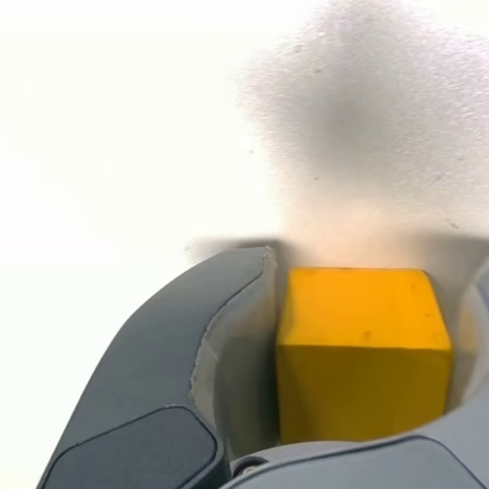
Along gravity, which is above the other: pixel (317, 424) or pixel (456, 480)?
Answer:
It's pixel (456, 480).
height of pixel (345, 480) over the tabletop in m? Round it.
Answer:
It's 0.09 m up.
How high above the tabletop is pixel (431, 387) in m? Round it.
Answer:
Its height is 0.04 m.
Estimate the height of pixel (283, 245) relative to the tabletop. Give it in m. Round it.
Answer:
Its height is 0.00 m.
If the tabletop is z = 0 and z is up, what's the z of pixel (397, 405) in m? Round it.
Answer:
Its height is 0.04 m.
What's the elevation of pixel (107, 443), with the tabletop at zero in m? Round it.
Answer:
Its height is 0.08 m.
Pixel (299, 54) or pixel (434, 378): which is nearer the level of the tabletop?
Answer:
It's pixel (299, 54).
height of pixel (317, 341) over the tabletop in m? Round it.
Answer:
It's 0.04 m up.
